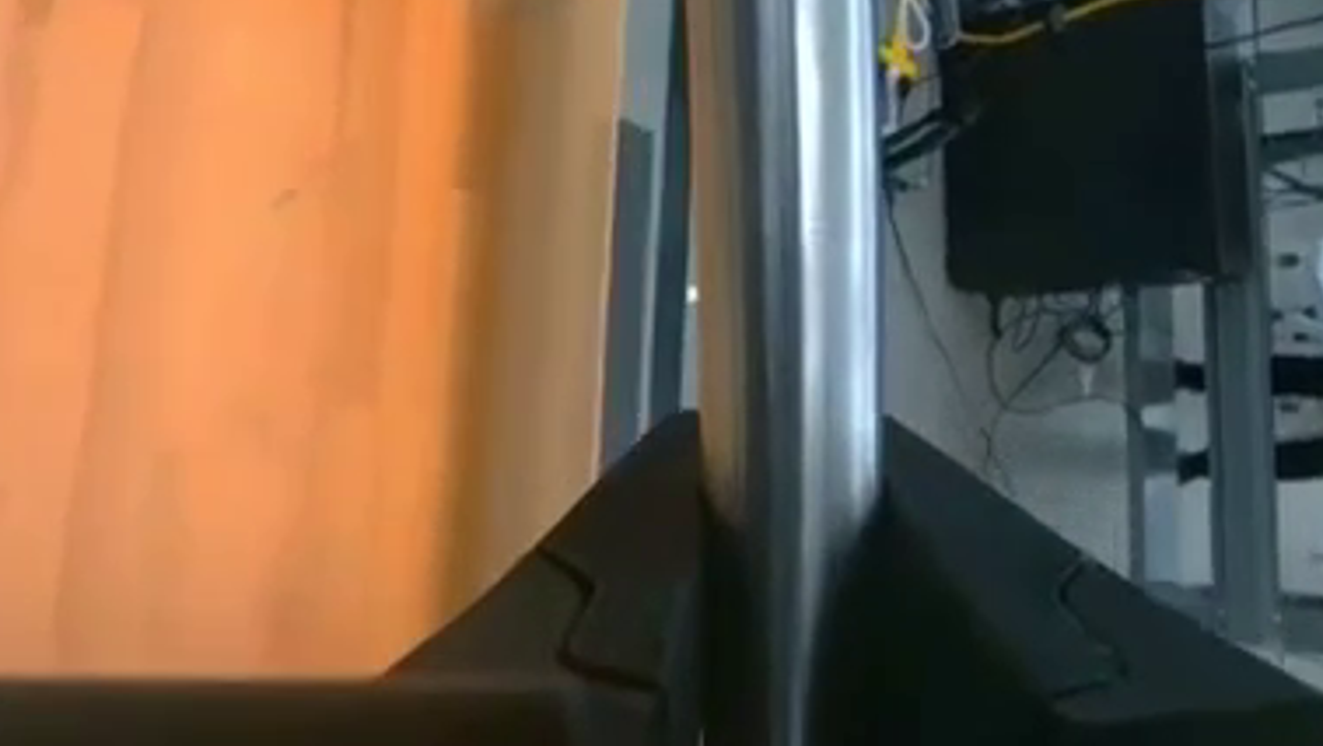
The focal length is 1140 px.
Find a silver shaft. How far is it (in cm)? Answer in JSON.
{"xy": [785, 166], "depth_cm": 8.2}
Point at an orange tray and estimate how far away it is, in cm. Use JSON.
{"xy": [243, 401], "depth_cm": 34.1}
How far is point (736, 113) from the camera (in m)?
0.08
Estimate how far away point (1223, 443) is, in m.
2.32
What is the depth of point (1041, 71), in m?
2.35
